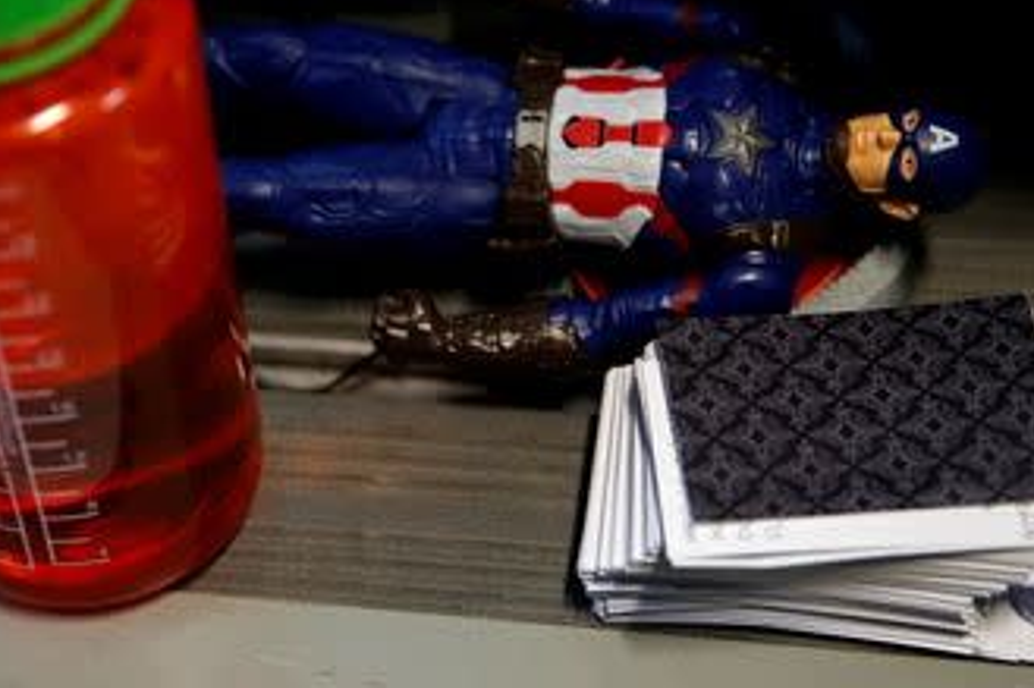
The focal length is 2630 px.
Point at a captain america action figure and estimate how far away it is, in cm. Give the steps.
Location: (573, 164)
Opposite edges: (215, 95), (963, 196)
Span in pixels = √((963 - 215)² + (196 - 95)²) = 755 px
Physical span ≈ 23.0 cm
Distance = focal length × physical span / span in pixels = 2630 × 23.0 / 755 = 80.1 cm
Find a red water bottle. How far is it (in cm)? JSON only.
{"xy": [33, 186], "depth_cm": 62.4}
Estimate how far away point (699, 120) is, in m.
0.80
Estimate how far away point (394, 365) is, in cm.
80.8
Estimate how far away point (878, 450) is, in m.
0.70
